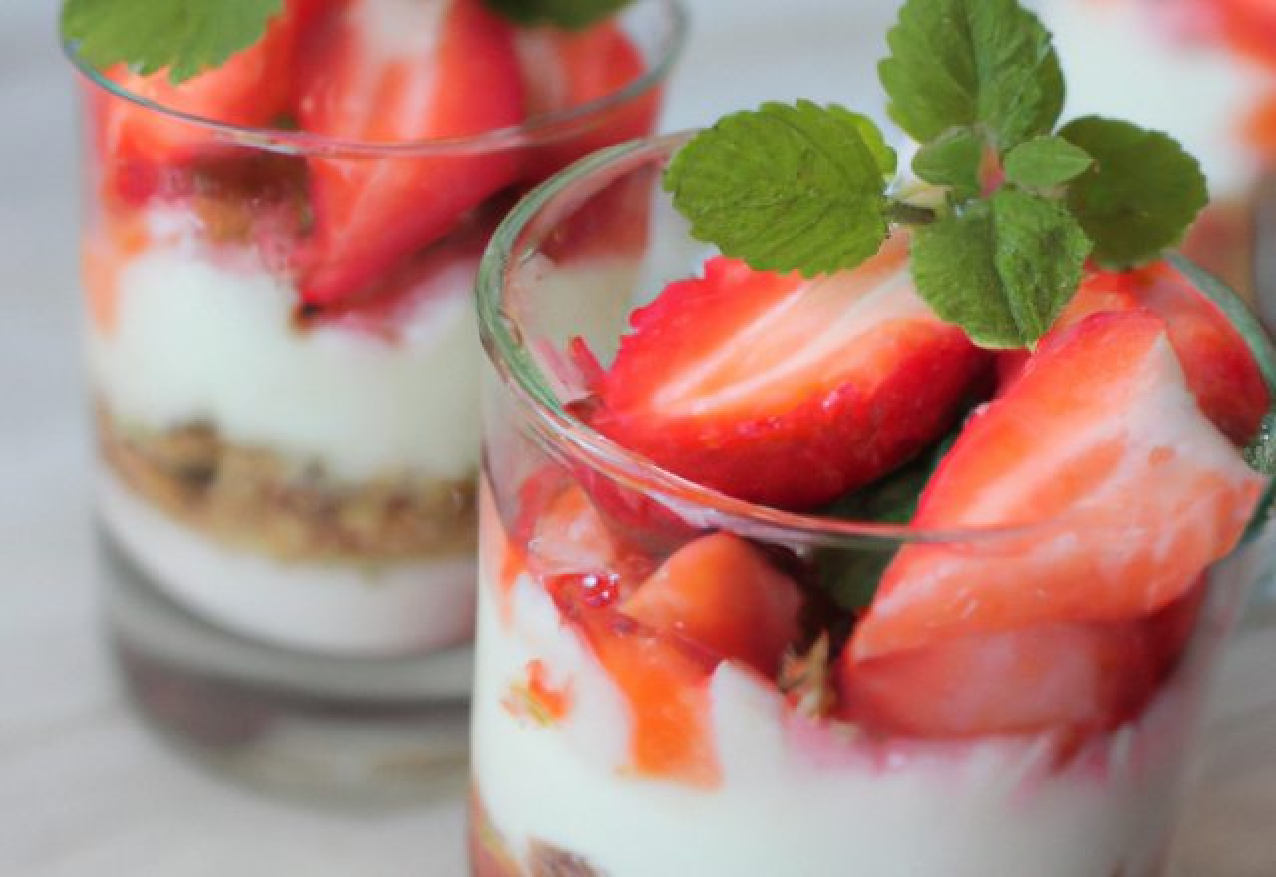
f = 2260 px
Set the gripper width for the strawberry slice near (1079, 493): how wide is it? 2.2 centimeters
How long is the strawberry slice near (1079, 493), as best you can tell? 3.6 centimeters
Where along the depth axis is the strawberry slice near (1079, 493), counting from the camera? 18.9 centimeters
